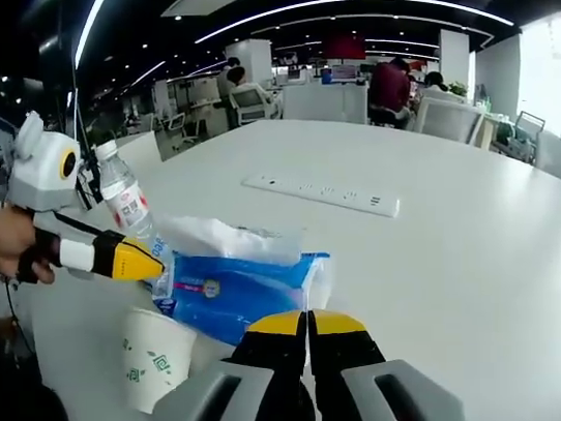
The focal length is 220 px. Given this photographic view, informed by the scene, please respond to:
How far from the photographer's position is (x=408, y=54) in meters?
3.370

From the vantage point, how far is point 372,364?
55mm

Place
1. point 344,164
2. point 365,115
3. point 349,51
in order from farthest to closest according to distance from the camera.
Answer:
1. point 349,51
2. point 365,115
3. point 344,164

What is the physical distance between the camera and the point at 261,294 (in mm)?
153

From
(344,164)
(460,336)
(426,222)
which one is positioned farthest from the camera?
(344,164)

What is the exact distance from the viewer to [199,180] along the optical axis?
1.689 ft

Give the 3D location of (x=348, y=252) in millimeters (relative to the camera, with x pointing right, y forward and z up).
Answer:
(87, 268, -55)

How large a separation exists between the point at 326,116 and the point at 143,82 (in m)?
5.748

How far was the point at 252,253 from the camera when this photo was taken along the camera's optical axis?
16.6 cm

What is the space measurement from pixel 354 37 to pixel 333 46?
343 millimetres

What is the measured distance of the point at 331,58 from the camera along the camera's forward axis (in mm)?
2558

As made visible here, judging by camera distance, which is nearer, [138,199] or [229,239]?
[229,239]

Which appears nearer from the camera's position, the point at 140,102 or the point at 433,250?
the point at 433,250

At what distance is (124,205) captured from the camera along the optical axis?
0.241 m

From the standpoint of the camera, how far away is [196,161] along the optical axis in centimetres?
64.3

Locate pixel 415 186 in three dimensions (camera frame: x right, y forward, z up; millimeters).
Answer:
(275, 386, 50)

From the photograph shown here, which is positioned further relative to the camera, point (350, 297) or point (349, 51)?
point (349, 51)

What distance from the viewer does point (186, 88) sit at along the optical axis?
4.271 metres

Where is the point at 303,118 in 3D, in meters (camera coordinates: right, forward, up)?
(0.125, 1.164, 0.524)

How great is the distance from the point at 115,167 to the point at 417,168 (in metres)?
0.609

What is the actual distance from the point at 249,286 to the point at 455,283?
0.788 ft

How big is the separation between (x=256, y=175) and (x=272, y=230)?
206mm

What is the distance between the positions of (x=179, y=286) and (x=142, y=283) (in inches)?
5.23
